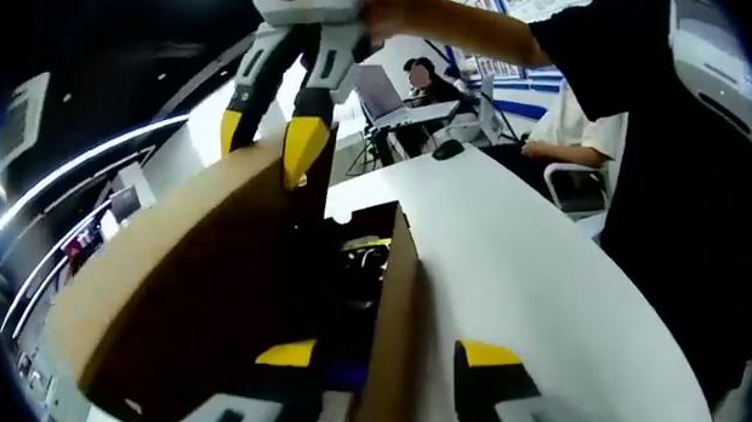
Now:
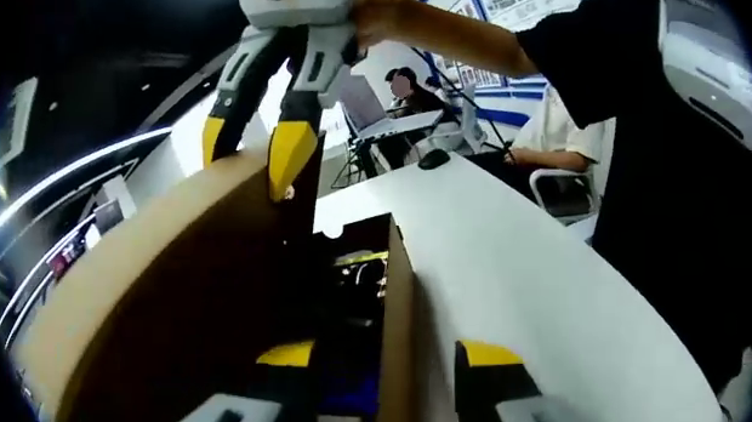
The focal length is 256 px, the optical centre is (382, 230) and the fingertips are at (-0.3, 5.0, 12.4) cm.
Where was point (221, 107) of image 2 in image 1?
[238, 101]
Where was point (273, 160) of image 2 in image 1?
[287, 152]
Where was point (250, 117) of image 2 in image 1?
[266, 108]
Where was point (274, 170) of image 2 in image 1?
[289, 160]
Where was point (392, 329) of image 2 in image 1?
[388, 310]
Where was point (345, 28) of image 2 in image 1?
[355, 27]
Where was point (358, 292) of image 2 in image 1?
[362, 275]
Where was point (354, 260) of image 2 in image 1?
[361, 245]
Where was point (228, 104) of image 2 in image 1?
[245, 99]
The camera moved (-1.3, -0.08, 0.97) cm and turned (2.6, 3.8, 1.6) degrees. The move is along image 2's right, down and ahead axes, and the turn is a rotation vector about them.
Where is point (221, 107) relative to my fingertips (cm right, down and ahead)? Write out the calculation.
Match in image 1: (238, 101)
Lens distortion: too large to triangulate
Estimated depth: about 13.8 cm
Right of the camera: about -11.3 cm
Down from the camera: about -8.7 cm
Offset = (right, down, depth) - fingertips = (-11.3, -8.7, 13.8) - (-0.3, 5.0, 12.4) = (-11.0, -13.7, 1.4) cm
Is that point where the fingertips would close? no
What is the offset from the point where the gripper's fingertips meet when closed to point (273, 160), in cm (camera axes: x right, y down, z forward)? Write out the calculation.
Match in image 1: (287, 152)
Lens distortion: small
Corrected for the turn = (287, 152) rotated by (-2.6, -3.8, -1.6) degrees = (266, 166)
Disparity in x = 266 - 273 = -7 px, too small to triangulate
Estimated depth: about 13.7 cm
Right of the camera: about -6.4 cm
Down from the camera: about -4.1 cm
Offset = (right, down, depth) - fingertips = (-6.4, -4.1, 13.7) - (-0.3, 5.0, 12.4) = (-6.1, -9.1, 1.3) cm
Is that point where the fingertips would close? no
